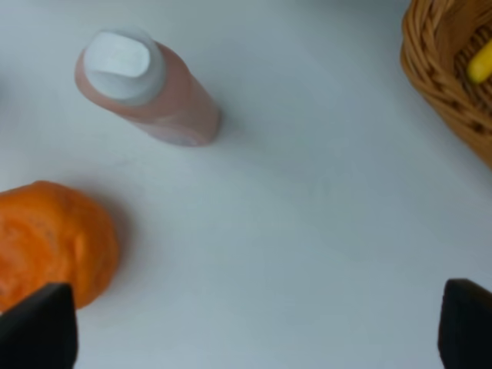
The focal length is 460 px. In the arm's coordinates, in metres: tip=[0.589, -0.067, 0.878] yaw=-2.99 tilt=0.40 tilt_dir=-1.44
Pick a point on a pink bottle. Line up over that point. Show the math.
Pink bottle: at (146, 88)
Where the gripper would land: (250, 241)
Error right in the picture ≈ -0.038 m
Error up in the picture ≈ 0.067 m
Picture right, in the arm's axes = (cos(yaw), sin(yaw)) = (cos(-2.99), sin(-2.99)) = (-0.989, -0.151)
Picture up, in the arm's axes = (-sin(yaw), cos(yaw)) = (0.151, -0.989)
Move = error right × picture right + error up × picture up = -0.038 × (-0.989, -0.151) + 0.067 × (0.151, -0.989) = (0.048, -0.061) m
Target = tip + move = (0.589, -0.067) + (0.048, -0.061) = (0.637, -0.128) m
Length of the move = √(0.048² + (-0.061)²) = 0.078 m
Lined up already (within 0.02 m)? 0.078 ≥ 0.02, so no
